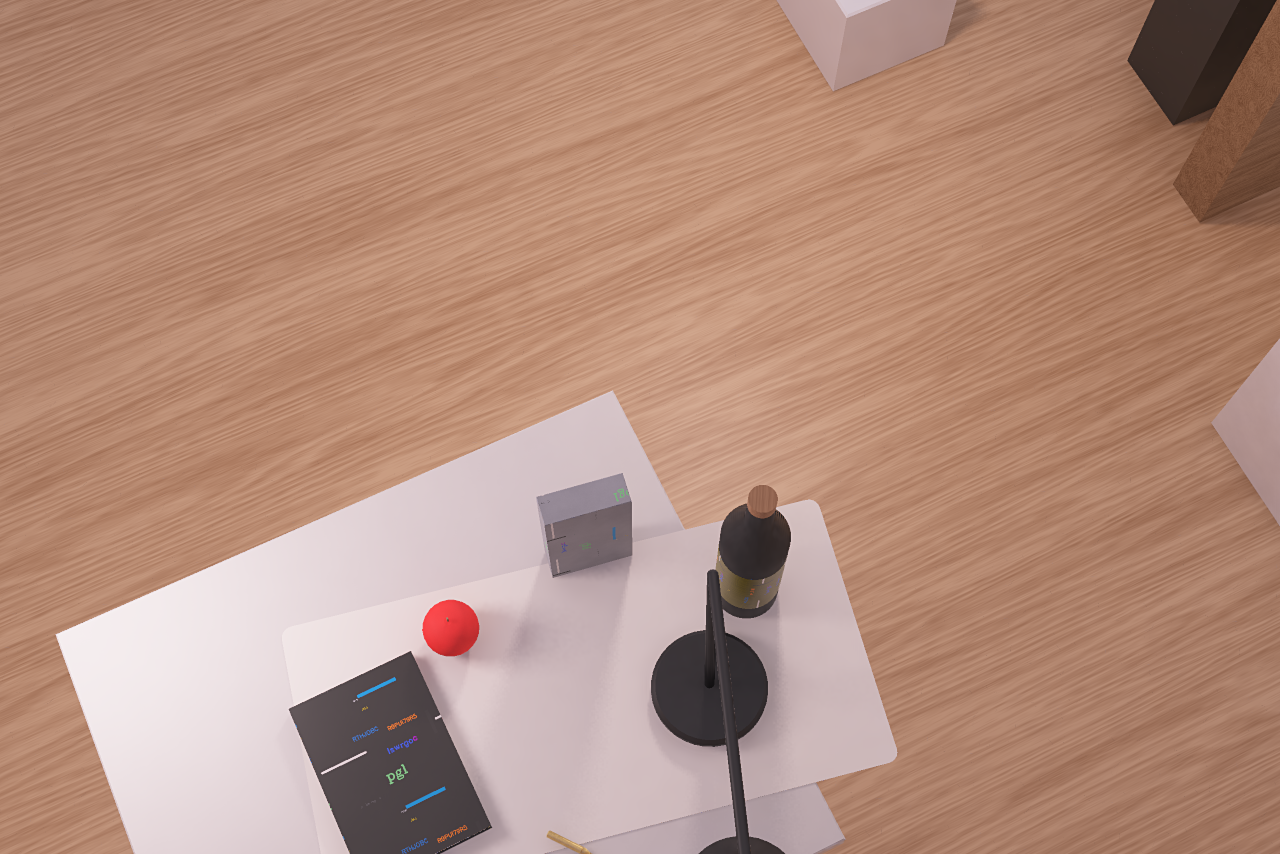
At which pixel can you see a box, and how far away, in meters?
[586, 524], 1.834 meters

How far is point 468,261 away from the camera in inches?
118.77

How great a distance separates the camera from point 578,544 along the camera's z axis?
74.30 inches

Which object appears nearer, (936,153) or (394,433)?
(394,433)

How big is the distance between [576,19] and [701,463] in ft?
3.095

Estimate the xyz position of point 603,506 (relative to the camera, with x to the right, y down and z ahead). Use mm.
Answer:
(-39, 86, 1808)

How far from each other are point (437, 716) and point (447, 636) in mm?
92

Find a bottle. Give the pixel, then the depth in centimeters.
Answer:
[752,554], 176.4 centimeters

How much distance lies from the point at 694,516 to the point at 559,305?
18.20 inches

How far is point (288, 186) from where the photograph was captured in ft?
10.094

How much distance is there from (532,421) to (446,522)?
0.907 meters

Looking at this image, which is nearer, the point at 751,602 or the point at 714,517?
the point at 751,602

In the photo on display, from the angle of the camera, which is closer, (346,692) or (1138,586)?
(346,692)

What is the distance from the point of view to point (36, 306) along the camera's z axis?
2982 mm

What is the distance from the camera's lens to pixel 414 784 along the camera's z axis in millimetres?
1863

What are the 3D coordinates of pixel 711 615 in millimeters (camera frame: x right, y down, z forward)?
(75, 199, 1770)

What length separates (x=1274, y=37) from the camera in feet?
8.577

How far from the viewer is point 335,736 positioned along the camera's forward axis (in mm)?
1884

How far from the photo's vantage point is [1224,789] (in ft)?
8.704
